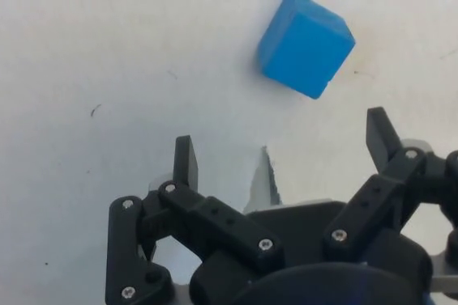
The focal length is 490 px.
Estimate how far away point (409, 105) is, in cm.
43.0
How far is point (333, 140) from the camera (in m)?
0.452
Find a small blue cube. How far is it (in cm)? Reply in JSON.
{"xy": [307, 42], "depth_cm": 34.3}
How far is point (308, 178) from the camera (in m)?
0.479
